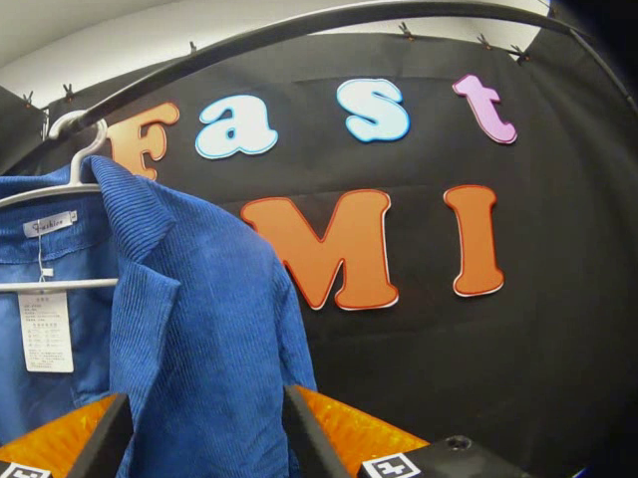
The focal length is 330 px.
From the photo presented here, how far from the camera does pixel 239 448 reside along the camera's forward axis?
0.241 m

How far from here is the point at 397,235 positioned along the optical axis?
0.800 m

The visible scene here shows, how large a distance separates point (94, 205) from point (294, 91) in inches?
32.58

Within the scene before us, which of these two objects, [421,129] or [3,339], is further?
[421,129]

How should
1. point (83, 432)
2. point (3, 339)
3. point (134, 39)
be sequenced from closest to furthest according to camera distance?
point (83, 432)
point (3, 339)
point (134, 39)

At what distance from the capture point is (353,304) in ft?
2.526

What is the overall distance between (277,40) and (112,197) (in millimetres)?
190

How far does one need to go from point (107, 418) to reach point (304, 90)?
1009 mm

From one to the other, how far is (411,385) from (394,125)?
78.4cm

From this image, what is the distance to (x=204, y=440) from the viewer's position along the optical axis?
244mm

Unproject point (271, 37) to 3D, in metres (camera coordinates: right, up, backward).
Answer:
(-0.017, 0.167, -0.190)

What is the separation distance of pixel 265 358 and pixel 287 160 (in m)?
0.673

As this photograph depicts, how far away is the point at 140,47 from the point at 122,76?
0.363 m

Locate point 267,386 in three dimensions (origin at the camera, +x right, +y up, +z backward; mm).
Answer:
(-39, -157, -270)

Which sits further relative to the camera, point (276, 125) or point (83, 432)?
point (276, 125)

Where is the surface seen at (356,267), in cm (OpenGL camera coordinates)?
(9.5, -7.6, -78.6)

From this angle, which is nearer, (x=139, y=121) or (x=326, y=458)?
(x=326, y=458)

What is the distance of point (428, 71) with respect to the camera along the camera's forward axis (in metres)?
0.898

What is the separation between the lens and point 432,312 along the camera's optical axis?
0.769m

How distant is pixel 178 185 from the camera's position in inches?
31.97

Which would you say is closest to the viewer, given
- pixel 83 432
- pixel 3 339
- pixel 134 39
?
pixel 83 432

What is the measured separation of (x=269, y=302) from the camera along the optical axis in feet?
0.960

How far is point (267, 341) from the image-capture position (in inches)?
11.03
